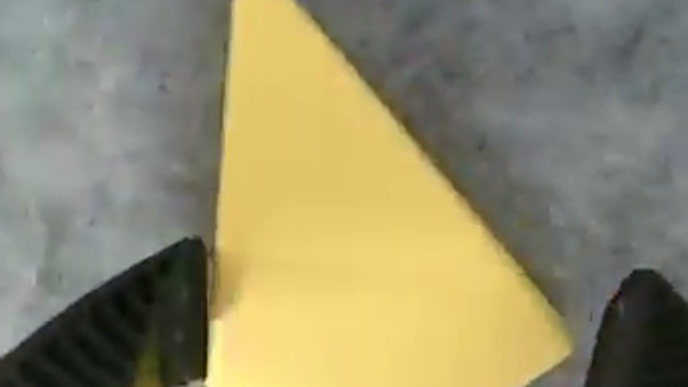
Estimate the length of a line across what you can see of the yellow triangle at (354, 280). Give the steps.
Actual span: about 4.2 cm
Edges: (219, 271), (539, 293)
Apparent span = sqrt((539 - 219)^2 + (293 - 271)^2) = 321 px
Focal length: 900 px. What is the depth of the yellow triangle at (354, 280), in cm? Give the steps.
Depth = focal length * actual span / apparent span = 900 * 4.2 / 321 = 11.8 cm
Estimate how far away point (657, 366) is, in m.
0.098
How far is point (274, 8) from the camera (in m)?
0.112
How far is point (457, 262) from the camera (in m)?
0.114
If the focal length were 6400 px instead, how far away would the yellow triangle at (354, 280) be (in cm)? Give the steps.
Depth = focal length * actual span / apparent span = 6400 * 4.2 / 321 = 83.7 cm
